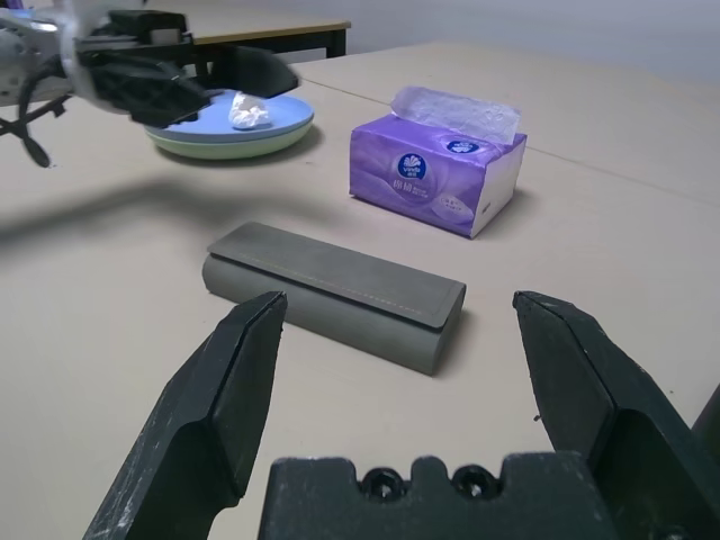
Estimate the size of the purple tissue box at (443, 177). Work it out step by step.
Real size ≈ 14.0 cm
Opposite edges: (350, 164), (513, 188)
Size in pixels = sqrt((513 - 350)^2 + (188 - 164)^2) = 165 px
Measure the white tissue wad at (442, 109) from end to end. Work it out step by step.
Real size ≈ 10.6 cm
Opposite edges: (395, 97), (516, 128)
Size in pixels = sqrt((516 - 395)^2 + (128 - 97)^2) = 125 px
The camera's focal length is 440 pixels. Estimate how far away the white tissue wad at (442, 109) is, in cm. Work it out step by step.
Distance from the camera = focal length * real size / size in pixels = 440 * 10.6 / 125 = 37.3 cm
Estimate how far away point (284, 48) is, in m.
1.394
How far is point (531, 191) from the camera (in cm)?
42.3
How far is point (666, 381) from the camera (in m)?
0.232
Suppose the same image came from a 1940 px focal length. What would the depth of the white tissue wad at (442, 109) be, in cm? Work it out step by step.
Distance from the camera = focal length * real size / size in pixels = 1940 * 10.6 / 125 = 164.5 cm
